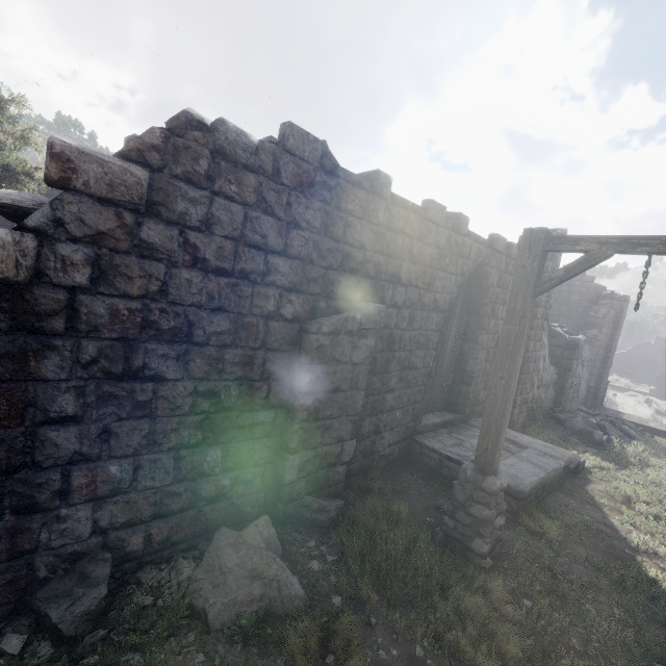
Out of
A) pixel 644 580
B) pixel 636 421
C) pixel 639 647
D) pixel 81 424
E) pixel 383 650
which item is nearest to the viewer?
pixel 81 424

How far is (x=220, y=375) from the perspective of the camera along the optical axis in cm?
402

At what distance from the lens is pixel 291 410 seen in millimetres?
4730

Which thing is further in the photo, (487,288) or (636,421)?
(636,421)

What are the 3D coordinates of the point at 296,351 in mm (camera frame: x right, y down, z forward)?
(-524, 258, 4723)

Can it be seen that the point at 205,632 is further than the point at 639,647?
No

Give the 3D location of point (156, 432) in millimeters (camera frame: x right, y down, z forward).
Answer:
(-1936, 1091, 3654)

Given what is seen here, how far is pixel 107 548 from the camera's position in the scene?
11.6 feet

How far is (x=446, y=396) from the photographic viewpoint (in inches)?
351

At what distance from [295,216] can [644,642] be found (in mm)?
6539

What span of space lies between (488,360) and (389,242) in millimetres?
5679

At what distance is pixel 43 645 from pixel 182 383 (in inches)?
96.6

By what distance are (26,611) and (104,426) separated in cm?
183

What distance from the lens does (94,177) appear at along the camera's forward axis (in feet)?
9.43

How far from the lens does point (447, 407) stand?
904 cm

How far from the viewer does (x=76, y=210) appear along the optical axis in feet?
9.39

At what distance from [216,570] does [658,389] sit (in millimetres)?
55241

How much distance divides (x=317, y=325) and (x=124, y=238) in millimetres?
2396

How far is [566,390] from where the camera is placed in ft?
48.0

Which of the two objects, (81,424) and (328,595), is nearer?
(81,424)

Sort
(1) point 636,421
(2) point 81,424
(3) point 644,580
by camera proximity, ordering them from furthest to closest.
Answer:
(1) point 636,421 → (3) point 644,580 → (2) point 81,424

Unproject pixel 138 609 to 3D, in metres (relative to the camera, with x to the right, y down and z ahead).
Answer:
(-1.94, 2.76, 3.33)

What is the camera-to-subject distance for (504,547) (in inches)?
207
